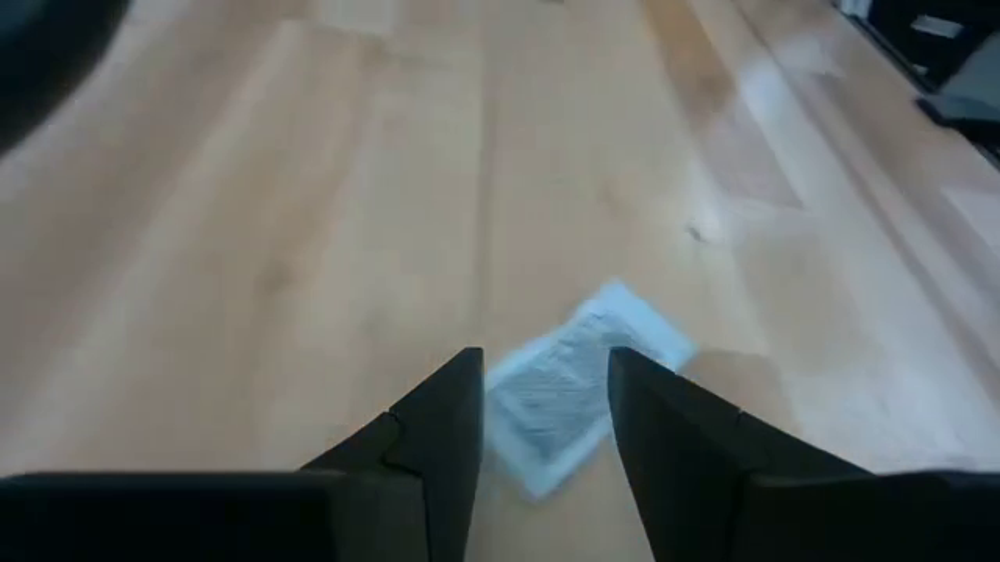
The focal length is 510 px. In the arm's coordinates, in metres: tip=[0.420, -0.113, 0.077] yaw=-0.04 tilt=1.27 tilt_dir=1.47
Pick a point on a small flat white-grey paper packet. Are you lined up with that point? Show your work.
Small flat white-grey paper packet: at (577, 383)
Where the gripper would land, going straight down: (529, 426)
Offset right in the picture ≈ 0.012 m
Offset up in the picture ≈ 0.014 m
Picture right, in the arm's axes = (cos(yaw), sin(yaw)) = (cos(-0.04), sin(-0.04)) = (0.999, -0.040)
Picture up, in the arm's axes = (-sin(yaw), cos(yaw)) = (0.040, 0.999)
Move = offset right × picture right + offset up × picture up = 0.012 × (0.999, -0.040) + 0.014 × (0.040, 0.999) = (0.013, 0.014) m
Target = tip + move = (0.420, -0.113) + (0.013, 0.014) = (0.433, -0.099) m
Distance to move = √(0.013² + 0.014²) = 0.019 m
Lined up (within 0.02 m)? 0.019 < 0.02, so yes
